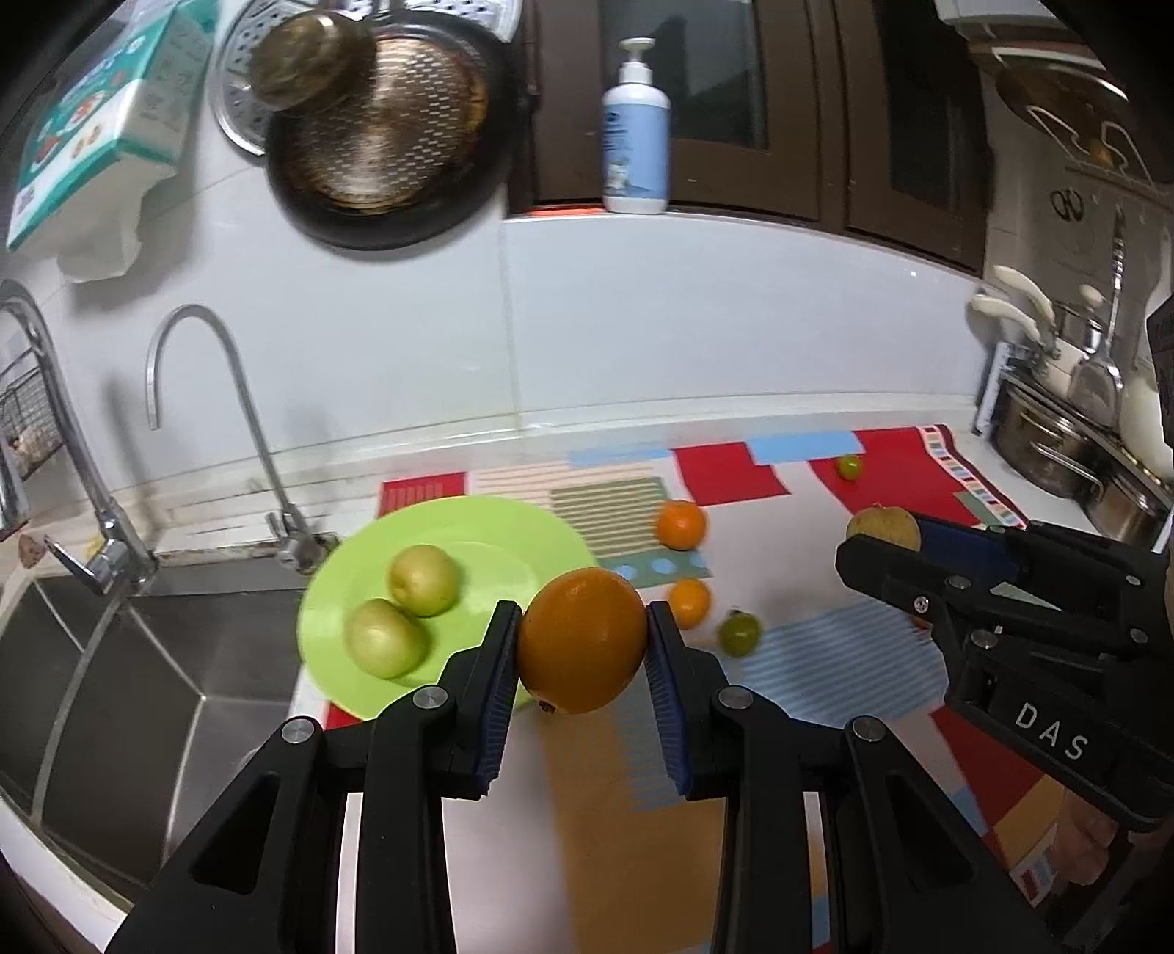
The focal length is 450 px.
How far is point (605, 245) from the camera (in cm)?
35.1
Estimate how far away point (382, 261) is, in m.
0.324
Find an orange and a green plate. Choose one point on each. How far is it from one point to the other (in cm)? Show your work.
Orange: pixel (585, 627), depth ≈ 10.0 cm
Green plate: pixel (507, 548), depth ≈ 34.5 cm
Gap across the image ≈ 5.9 cm
Depth gap = 34.5 - 10.0 = 24.5 cm
Straight-line distance = √(gap across the image² + depth gap²) = √(5.9² + 24.5²) = 25.2 cm
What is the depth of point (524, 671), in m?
0.102
